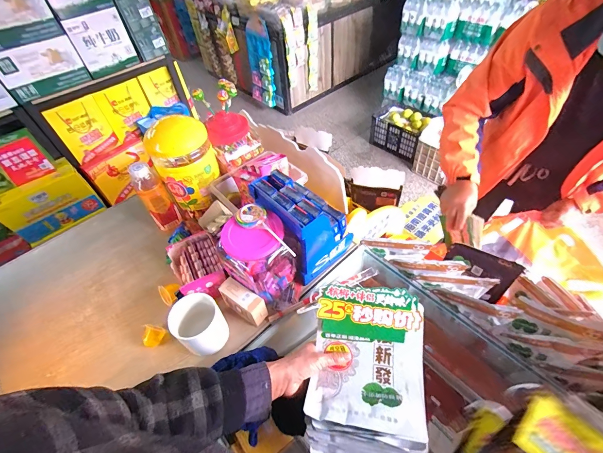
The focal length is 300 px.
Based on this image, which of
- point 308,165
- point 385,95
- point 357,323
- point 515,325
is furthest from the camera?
point 385,95

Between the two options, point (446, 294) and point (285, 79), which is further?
point (285, 79)

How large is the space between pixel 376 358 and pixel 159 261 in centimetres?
53.2

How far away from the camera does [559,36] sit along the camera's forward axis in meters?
0.661

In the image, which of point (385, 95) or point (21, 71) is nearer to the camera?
point (21, 71)

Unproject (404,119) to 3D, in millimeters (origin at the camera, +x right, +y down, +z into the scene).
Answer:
(778, -808, 2268)

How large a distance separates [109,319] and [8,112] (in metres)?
1.492

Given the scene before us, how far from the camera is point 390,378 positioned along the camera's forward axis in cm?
49.2

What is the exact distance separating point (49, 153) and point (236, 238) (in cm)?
169.4

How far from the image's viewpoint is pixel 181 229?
762 millimetres

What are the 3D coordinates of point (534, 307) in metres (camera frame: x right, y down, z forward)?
(0.467, 0.163, 0.601)

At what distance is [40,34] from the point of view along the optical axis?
1370 millimetres

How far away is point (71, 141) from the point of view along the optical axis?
169.4cm

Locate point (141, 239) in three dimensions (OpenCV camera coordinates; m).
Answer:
(-0.420, 0.035, 0.783)

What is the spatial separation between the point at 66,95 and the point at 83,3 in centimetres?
44.6

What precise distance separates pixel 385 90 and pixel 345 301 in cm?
238.9

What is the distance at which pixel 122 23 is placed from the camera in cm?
156.7

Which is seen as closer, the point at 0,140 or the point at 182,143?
the point at 182,143

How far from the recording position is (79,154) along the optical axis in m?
1.756

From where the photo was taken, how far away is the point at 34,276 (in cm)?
74.7

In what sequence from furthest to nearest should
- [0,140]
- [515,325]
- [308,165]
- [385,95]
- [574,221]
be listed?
1. [385,95]
2. [574,221]
3. [0,140]
4. [308,165]
5. [515,325]

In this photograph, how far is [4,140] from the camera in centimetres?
139.1

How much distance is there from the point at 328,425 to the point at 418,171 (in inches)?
80.85
